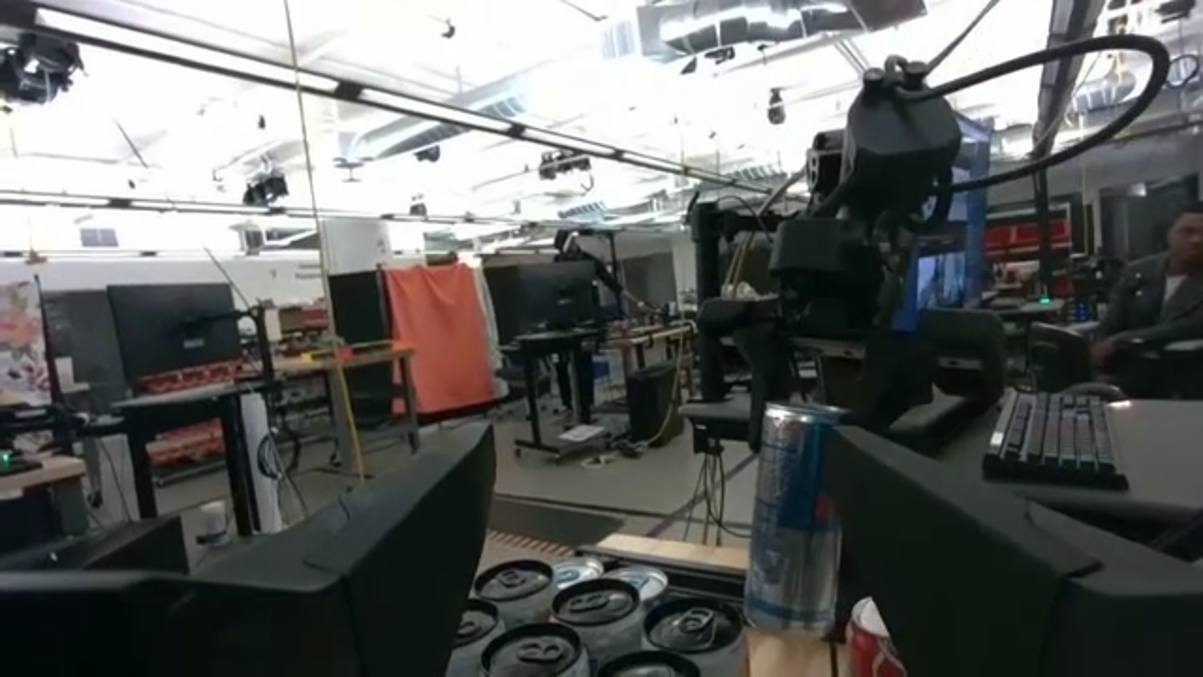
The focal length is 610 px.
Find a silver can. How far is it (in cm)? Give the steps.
Position in the image: (515, 585)
Edge pixels: (488, 600), (554, 585)
Span in the image = √((554 - 488)² + (600 - 585)²) = 68 px
Real span ≈ 4.3 cm
Distance = focal length · real span / span in the image = 610 · 4.3 / 68 = 38.6 cm
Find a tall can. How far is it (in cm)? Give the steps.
Position in the image: (796, 527)
Edge pixels: (787, 629), (806, 405)
Span in the image = √((806 - 787)² + (629 - 405)²) = 225 px
Real span ≈ 12.4 cm
Distance = focal length · real span / span in the image = 610 · 12.4 / 225 = 33.6 cm
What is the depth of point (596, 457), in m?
4.484
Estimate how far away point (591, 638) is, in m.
0.337
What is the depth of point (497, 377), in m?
5.571
